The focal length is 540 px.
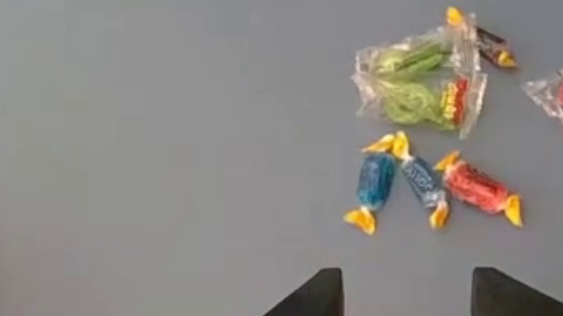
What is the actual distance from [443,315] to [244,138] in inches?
6.74

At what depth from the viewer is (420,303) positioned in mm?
274

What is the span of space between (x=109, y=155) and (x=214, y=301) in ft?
0.466

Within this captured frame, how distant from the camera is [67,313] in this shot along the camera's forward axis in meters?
0.363

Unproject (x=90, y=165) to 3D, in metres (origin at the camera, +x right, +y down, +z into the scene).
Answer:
(-0.133, 0.006, 0.406)

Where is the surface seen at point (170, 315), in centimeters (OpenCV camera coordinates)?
(-6.6, 9.6, 33.2)

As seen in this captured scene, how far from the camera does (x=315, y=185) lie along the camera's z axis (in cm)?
32.7

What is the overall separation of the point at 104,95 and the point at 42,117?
0.182ft

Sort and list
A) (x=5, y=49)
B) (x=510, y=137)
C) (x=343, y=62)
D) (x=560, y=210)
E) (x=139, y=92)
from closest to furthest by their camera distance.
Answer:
(x=560, y=210) → (x=510, y=137) → (x=343, y=62) → (x=139, y=92) → (x=5, y=49)

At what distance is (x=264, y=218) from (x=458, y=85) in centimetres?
14.0

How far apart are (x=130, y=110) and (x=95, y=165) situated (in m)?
0.046

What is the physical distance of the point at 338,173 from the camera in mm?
323

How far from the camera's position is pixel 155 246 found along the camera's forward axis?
35.5 cm

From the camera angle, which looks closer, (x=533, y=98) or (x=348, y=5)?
(x=533, y=98)

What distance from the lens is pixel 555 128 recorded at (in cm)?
28.1

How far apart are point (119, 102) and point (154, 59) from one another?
41 millimetres

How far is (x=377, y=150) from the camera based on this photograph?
0.315 metres

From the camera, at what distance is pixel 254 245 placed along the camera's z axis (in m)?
0.327

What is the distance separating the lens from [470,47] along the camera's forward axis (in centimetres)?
30.9

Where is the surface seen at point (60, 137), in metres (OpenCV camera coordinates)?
(-0.161, -0.014, 0.429)

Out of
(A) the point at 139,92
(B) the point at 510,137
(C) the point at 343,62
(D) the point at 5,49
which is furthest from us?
(D) the point at 5,49

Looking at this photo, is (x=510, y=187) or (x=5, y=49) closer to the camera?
(x=510, y=187)

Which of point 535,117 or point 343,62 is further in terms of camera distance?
point 343,62
